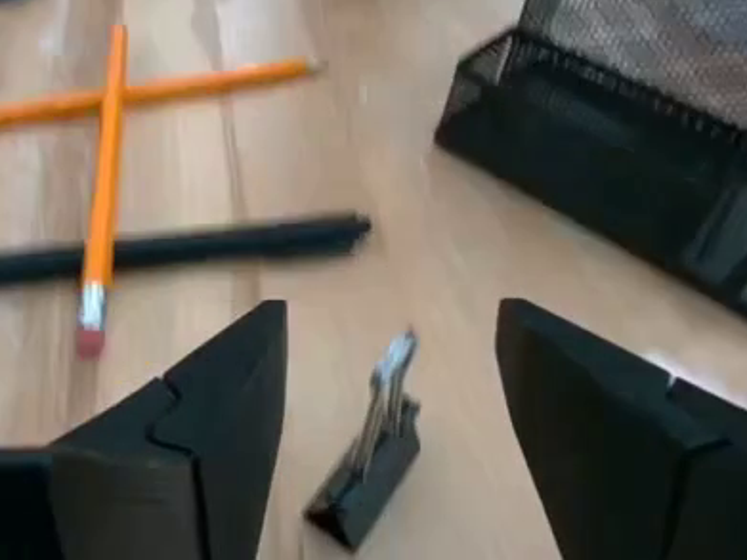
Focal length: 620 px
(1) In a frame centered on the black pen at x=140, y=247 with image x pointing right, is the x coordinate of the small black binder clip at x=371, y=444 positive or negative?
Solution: Positive.
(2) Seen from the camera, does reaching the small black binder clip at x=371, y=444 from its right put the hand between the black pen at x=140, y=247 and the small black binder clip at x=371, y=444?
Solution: No.
